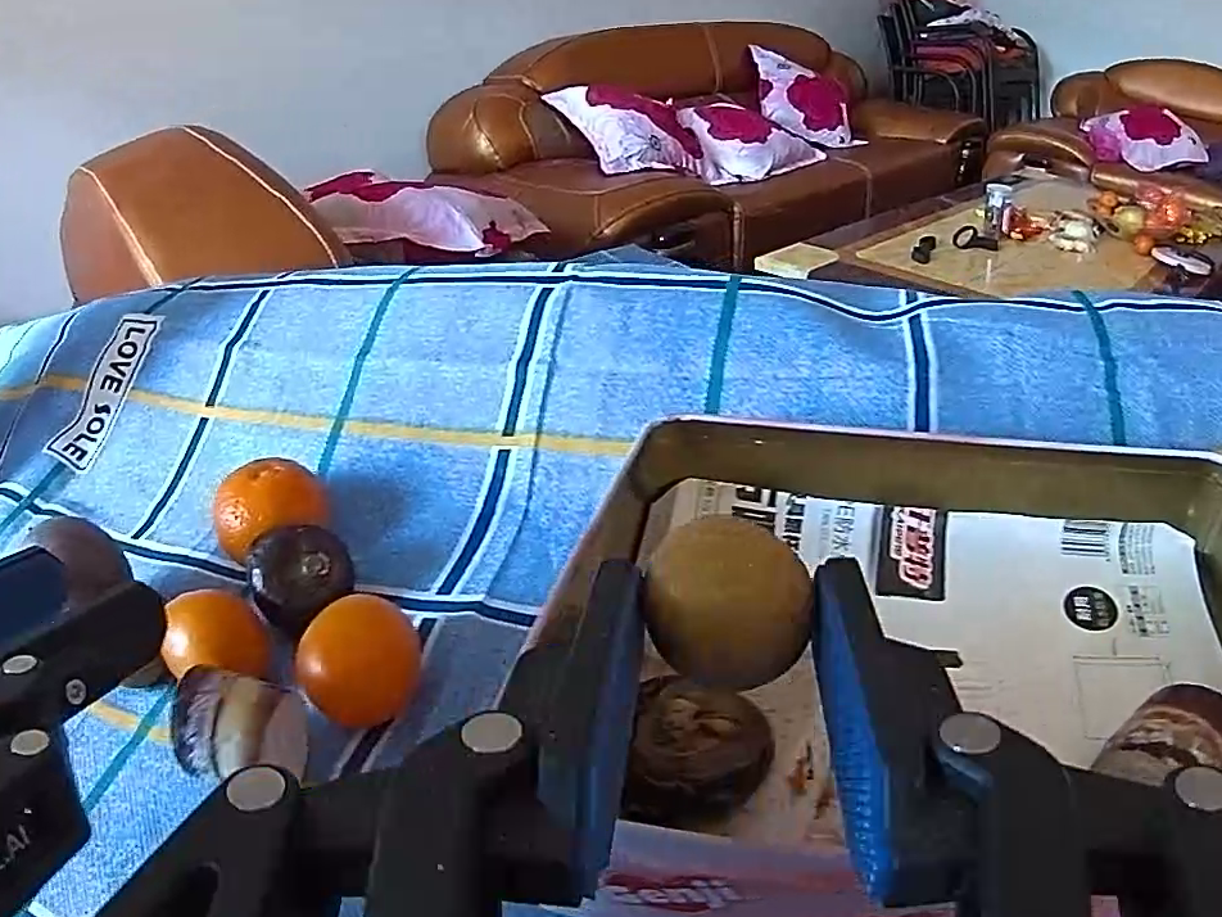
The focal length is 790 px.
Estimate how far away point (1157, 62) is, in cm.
317.4
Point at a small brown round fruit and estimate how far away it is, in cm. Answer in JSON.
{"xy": [728, 591], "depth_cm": 11.0}
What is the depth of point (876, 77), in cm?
398.8
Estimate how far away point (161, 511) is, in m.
0.279
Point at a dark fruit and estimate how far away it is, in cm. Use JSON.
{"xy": [301, 568], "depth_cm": 22.7}
